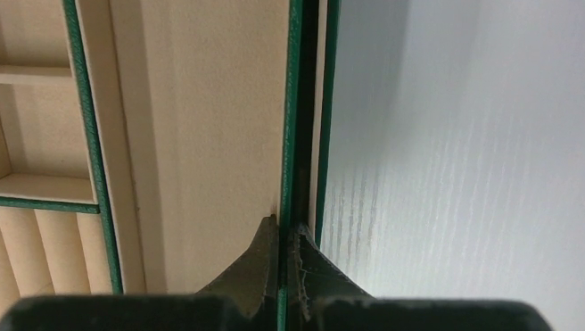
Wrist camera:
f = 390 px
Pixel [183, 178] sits 6.2 inches from the camera.
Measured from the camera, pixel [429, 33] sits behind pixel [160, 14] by 1.2 inches.
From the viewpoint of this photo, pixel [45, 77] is 5.8 inches away.
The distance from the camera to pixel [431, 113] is 7.1 inches.
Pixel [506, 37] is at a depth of 6.5 inches.
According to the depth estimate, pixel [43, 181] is 6.6 inches from the camera.
